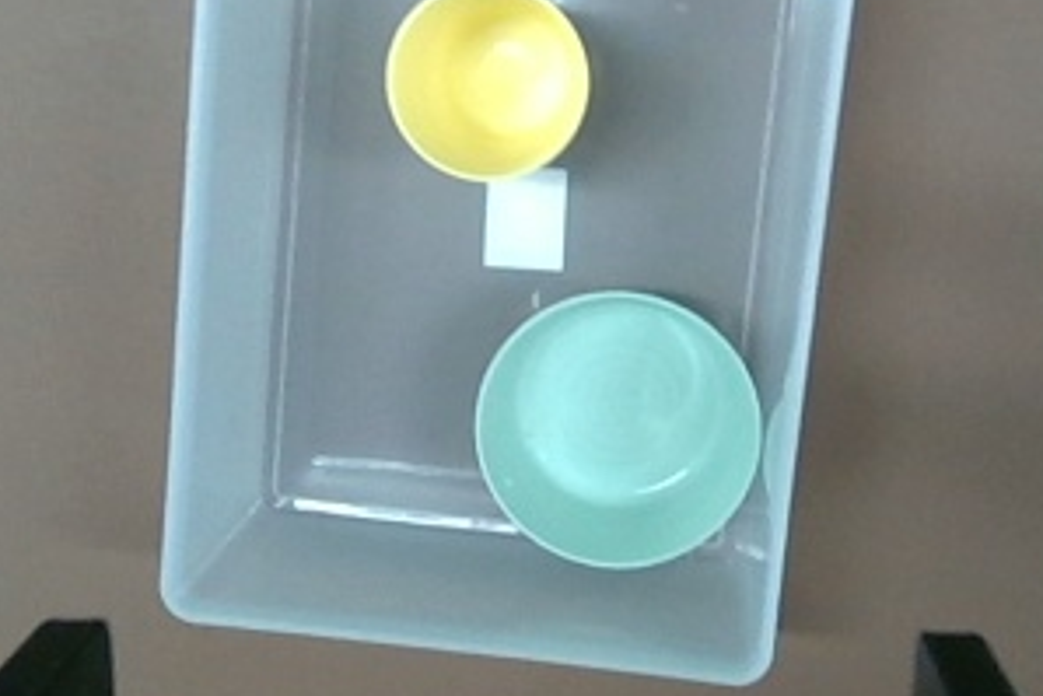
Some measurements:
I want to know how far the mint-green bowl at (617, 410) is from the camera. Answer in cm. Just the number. 61.5
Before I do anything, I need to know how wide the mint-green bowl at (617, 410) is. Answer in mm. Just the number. 124
